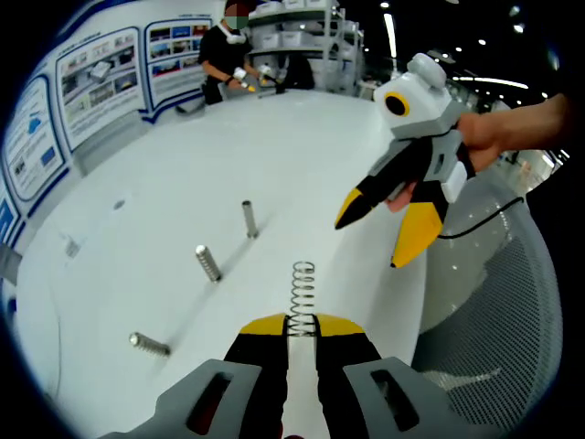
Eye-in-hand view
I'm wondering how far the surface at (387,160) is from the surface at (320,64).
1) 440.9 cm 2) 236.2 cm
2)
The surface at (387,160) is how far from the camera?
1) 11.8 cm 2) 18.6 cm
2)
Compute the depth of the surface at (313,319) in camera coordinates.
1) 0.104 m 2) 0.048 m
1)
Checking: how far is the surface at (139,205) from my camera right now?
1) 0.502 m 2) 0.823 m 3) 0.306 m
3)
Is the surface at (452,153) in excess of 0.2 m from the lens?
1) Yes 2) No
2)
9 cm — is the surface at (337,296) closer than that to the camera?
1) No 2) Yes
1)
